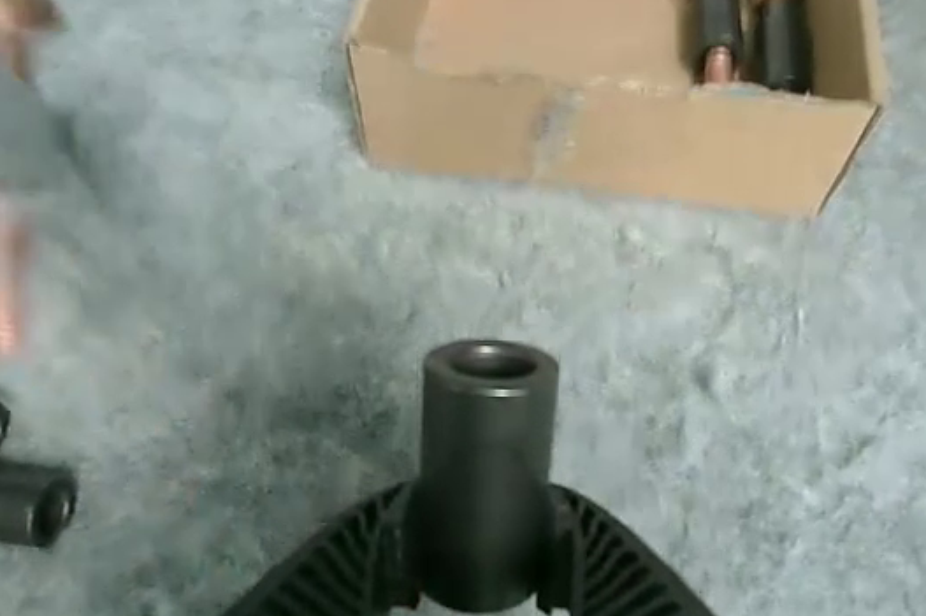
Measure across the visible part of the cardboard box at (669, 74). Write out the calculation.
True span: about 15.0 cm
Edge pixels: (350, 74), (884, 74)
Span in the image = 884 - 350 = 534 px
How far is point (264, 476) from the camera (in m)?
0.210
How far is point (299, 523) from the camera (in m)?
0.204
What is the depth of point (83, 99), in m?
0.274
